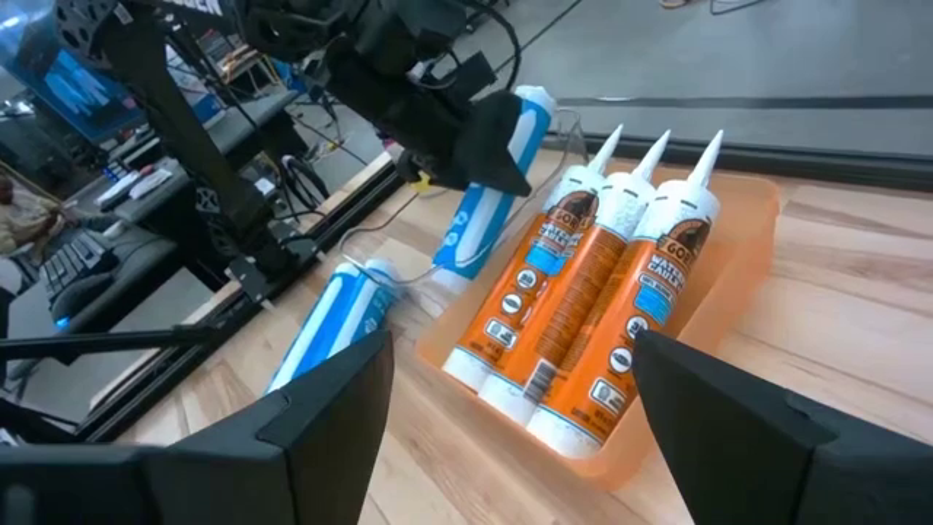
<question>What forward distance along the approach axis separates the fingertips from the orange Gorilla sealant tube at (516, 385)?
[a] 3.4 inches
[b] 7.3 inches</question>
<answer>b</answer>
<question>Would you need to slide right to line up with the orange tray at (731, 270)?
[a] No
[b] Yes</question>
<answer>b</answer>
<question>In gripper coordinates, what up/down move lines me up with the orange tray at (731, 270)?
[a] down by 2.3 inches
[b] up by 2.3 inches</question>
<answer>a</answer>
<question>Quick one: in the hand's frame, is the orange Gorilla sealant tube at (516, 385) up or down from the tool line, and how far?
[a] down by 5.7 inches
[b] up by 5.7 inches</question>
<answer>a</answer>
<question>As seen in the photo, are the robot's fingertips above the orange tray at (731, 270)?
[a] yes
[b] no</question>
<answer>b</answer>
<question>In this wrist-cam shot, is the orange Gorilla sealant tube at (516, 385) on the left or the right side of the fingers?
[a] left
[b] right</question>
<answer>b</answer>
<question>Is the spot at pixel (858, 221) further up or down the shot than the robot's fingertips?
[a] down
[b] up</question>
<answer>b</answer>
